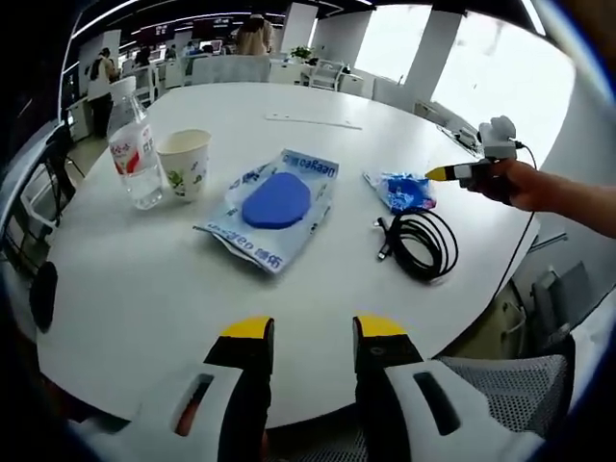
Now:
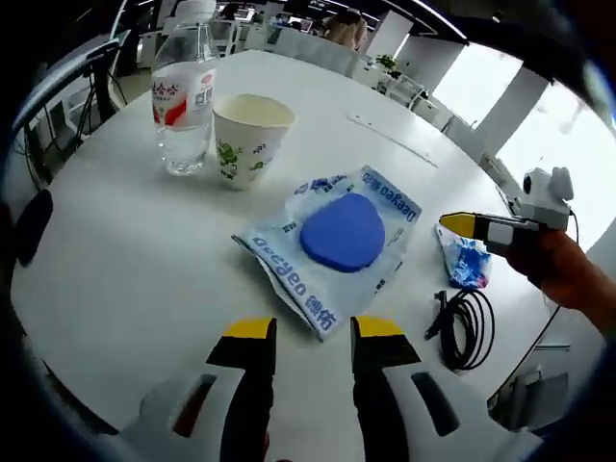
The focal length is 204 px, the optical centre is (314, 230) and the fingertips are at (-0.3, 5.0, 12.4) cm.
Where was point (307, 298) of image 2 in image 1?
[255, 250]
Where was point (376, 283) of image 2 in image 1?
[310, 227]
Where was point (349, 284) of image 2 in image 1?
[289, 234]
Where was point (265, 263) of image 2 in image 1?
[218, 235]
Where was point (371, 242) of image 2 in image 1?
[300, 201]
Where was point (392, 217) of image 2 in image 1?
[314, 179]
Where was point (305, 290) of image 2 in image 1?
[253, 245]
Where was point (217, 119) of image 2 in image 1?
[161, 157]
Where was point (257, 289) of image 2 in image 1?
[221, 259]
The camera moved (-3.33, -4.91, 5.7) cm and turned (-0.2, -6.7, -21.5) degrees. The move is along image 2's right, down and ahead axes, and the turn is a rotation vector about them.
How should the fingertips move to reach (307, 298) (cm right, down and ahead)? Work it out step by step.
Same point in image 1: (255, 250)
Lens distortion: small
Corrected for the turn = (255, 250) rotated by (0.2, 6.7, 21.5) degrees = (277, 231)
Shift in y = 231 - 298 = -67 px
Pixels from centre = 231 - 230 = 1 px
Depth = (focal length × move down - pixels from centre × move ahead) / shift = (204 × (-4.91) - 1 × 5.7) / (-67) = (-1001.64 - 5.7) / (-67) = -1007.34 / (-67) = 15.0 cm
Right of the camera ≈ -0.5 cm
Down from the camera ≈ 5.2 cm
Offset = (right, down, depth) - fingertips = (-0.5, 5.2, 15.0) - (-0.3, 5.0, 12.4) = (-0.2, 0.2, 2.6) cm
Between the fingers? no
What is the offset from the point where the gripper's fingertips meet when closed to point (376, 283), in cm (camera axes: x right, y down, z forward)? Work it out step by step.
Same point in image 1: (310, 227)
Lens distortion: small
Corrected for the turn = (310, 227) rotated by (0.2, 6.7, 21.5) degrees = (335, 229)
Shift in y = 229 - 283 = -54 px
Pixels from centre = 229 - 230 = -1 px
Depth = (focal length × move down - pixels from centre × move ahead) / shift = (204 × (-4.91) - (-1) × 5.7) / (-54) = (-1001.64 - (-5.7)) / (-54) = -995.94 / (-54) = 18.4 cm
Right of the camera ≈ 6.0 cm
Down from the camera ≈ 5.1 cm
Offset = (right, down, depth) - fingertips = (6.0, 5.1, 18.4) - (-0.3, 5.0, 12.4) = (6.3, 0.1, 6.0) cm
Between the fingers? no
